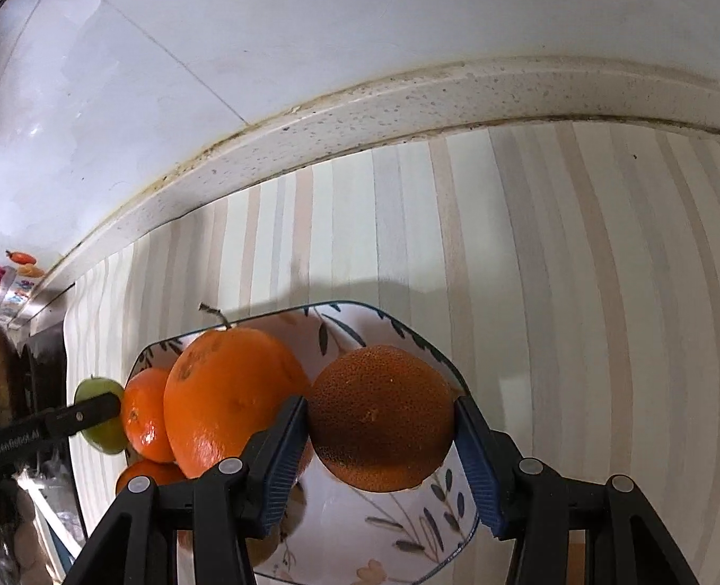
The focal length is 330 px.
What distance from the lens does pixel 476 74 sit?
0.15 meters

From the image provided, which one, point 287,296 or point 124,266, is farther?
point 124,266

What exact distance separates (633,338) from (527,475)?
118 millimetres

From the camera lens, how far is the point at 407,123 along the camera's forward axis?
19.0 cm

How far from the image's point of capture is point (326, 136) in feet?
0.66

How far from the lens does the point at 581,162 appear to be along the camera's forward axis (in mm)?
154

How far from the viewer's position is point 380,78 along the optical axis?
166 millimetres

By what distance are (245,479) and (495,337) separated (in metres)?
0.13

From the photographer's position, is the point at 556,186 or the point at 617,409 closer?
the point at 617,409

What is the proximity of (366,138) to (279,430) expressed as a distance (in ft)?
0.61

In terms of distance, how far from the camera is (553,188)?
0.16 meters

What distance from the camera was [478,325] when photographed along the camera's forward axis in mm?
157

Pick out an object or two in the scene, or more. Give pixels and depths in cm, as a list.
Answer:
- large orange [222,404]: 11.2 cm
- apple [108,435]: 16.3 cm
- bowl [409,541]: 12.7 cm

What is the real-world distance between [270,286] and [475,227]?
0.13 m

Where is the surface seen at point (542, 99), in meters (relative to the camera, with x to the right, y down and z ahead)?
(0.110, -0.123, 0.155)

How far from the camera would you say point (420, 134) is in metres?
0.20

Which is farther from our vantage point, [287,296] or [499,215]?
[287,296]

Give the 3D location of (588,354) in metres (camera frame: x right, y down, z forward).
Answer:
(0.113, 0.029, 0.132)
